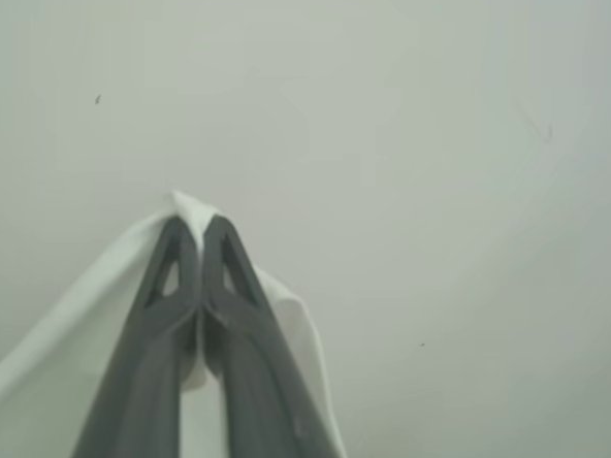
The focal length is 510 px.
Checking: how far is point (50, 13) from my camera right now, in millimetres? ~376 mm.
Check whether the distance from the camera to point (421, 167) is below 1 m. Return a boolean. True
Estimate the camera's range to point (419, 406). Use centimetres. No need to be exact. ~85 cm.
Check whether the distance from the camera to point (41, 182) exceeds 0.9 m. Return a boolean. False
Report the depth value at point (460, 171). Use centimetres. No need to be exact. ~65 cm.
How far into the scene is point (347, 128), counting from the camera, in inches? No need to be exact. ~22 in.
